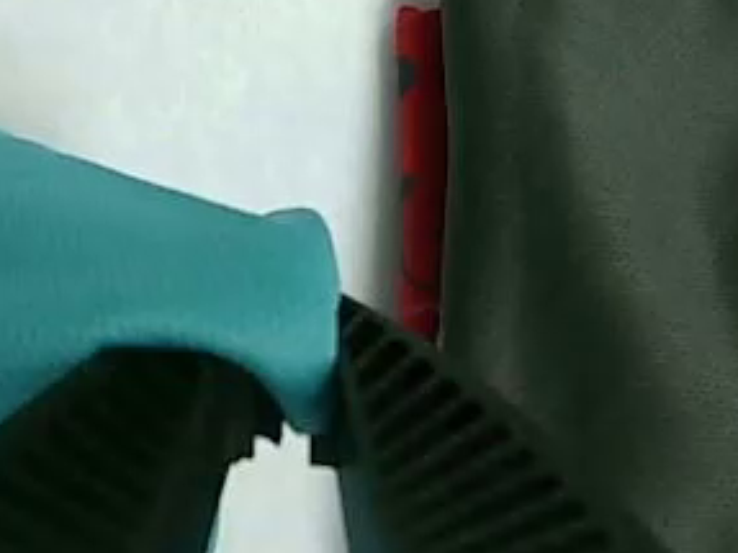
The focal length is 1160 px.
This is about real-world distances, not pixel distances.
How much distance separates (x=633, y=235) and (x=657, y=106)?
2.7 cm

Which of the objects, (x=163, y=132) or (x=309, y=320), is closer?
(x=309, y=320)

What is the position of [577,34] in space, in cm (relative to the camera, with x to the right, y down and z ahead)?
(3.9, -4.5, 21.2)

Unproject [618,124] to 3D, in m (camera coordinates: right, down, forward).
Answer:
(0.045, -0.027, 0.207)

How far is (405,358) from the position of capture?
4.88 inches

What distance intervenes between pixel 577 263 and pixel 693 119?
37 mm

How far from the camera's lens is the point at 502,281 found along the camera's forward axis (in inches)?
7.94

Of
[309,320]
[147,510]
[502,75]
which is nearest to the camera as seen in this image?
[147,510]

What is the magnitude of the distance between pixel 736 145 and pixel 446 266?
0.186ft

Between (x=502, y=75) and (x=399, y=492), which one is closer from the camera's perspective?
(x=399, y=492)

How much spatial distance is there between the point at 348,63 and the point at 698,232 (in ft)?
0.257

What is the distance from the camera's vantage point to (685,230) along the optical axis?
7.89 inches

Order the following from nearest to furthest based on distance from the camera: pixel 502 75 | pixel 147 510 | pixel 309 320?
pixel 147 510 → pixel 309 320 → pixel 502 75

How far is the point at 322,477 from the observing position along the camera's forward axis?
0.735 ft

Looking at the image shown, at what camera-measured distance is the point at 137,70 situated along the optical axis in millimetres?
230

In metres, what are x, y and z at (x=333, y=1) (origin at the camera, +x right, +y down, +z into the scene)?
(-0.007, -0.057, 0.236)

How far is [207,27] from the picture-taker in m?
0.232

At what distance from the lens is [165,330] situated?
122 mm

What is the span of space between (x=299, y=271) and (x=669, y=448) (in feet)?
0.289

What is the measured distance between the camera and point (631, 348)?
193 mm

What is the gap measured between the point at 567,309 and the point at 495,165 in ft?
0.095

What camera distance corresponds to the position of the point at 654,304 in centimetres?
19.5
